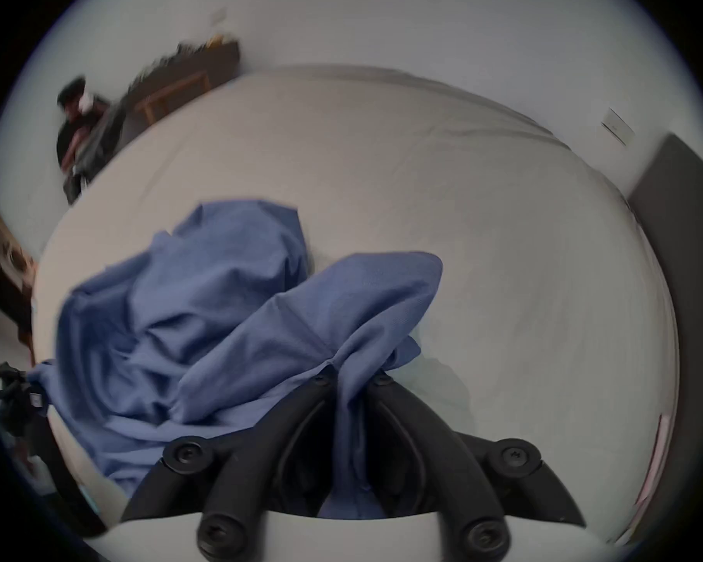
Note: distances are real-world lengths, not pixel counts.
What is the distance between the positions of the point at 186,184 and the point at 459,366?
42.4 cm

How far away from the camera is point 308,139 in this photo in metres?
0.302

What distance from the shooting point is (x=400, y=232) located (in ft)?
0.700

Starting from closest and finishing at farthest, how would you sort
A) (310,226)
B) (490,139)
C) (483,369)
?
(483,369), (310,226), (490,139)

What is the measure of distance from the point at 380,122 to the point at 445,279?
0.335 meters

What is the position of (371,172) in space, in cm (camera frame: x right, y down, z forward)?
(2.6, -13.9, 25.9)

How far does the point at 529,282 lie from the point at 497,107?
81.8 centimetres

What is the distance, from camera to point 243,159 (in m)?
0.280

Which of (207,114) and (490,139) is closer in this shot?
(490,139)

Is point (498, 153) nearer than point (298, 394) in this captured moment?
No

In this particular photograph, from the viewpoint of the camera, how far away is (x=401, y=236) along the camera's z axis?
0.692ft

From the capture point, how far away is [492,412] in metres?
0.135

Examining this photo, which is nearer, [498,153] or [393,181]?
[393,181]

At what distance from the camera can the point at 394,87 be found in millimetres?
494

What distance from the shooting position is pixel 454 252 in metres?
0.204

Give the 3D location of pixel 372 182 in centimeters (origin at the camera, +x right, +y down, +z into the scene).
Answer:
(2.5, -12.0, 24.9)

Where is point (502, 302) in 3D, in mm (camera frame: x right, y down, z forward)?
(145, 22, 179)

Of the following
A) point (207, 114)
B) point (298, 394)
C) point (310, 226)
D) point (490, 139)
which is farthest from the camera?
point (207, 114)

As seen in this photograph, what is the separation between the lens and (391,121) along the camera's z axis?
345 mm

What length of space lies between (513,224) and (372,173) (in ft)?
0.642

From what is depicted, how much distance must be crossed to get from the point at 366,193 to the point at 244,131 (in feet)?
1.027

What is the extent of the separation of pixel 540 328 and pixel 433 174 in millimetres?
230

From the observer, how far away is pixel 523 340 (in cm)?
16.1
